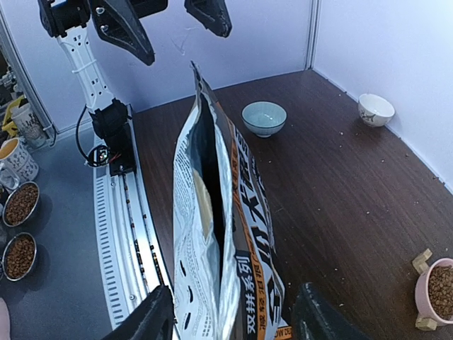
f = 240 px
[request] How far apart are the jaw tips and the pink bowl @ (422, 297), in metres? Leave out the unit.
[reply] 0.417
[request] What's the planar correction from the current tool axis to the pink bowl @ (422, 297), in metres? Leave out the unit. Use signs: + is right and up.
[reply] [0.331, -0.230]
